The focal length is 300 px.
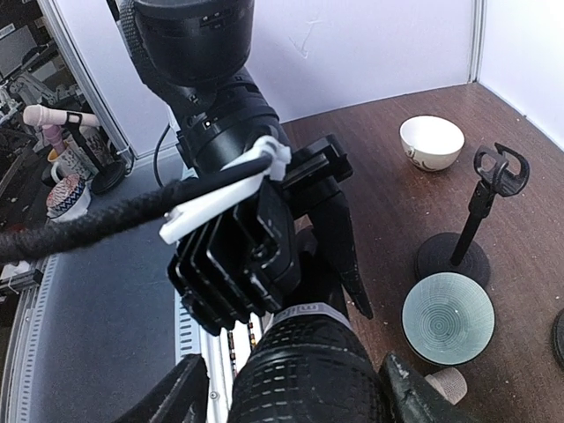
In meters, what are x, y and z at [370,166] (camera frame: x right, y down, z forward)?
(0.155, -0.079, 0.535)

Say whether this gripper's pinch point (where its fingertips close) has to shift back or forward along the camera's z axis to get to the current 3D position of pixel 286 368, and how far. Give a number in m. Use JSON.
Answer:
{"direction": "back", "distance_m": 0.017}

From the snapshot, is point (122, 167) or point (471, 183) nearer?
point (471, 183)

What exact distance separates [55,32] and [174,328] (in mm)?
661

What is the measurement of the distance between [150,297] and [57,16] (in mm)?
623

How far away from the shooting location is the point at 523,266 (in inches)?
13.29

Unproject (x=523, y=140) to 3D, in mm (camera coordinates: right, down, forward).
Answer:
(524, -153, 503)

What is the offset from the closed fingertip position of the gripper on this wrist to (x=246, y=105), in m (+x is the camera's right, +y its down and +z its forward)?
(-0.024, -0.113, 0.067)

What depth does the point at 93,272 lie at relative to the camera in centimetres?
49.3

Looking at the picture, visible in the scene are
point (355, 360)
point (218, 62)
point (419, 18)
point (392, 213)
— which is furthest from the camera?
point (419, 18)

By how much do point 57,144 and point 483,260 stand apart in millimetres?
945

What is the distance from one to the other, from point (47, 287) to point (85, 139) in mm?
362

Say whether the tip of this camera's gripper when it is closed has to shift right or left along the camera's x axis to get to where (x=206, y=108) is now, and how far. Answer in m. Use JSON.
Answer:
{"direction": "left", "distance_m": 0.046}

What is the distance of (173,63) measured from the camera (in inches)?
4.68

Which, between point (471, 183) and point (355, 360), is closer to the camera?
point (355, 360)

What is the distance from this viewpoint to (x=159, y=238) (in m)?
0.516

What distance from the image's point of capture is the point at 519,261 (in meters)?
0.346

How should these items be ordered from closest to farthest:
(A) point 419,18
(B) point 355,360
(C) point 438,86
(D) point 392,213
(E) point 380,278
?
(B) point 355,360 < (E) point 380,278 < (D) point 392,213 < (A) point 419,18 < (C) point 438,86

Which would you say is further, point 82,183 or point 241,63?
point 82,183

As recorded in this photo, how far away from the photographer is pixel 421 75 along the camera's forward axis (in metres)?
0.717

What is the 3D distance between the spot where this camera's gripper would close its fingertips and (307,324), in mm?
17

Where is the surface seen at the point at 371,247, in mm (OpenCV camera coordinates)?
(124, 55, 424)

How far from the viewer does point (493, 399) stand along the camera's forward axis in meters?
0.242

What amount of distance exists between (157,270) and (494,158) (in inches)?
19.49

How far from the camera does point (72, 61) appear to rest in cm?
50.0

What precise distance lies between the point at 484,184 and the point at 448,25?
2.120 ft

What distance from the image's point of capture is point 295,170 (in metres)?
0.149
